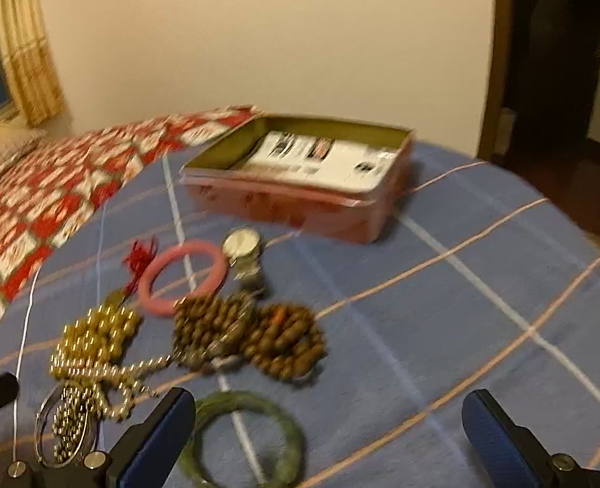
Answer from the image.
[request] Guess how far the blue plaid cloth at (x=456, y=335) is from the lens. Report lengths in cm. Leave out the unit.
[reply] 17
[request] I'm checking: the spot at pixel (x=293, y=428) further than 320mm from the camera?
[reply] No.
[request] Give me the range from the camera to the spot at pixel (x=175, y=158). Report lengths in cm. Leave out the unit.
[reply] 43
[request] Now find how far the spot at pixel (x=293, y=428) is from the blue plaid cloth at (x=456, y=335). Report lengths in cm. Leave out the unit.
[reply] 11
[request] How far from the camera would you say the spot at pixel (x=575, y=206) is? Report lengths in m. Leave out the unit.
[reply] 1.30
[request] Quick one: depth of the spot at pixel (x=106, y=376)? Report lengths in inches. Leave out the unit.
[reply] 7
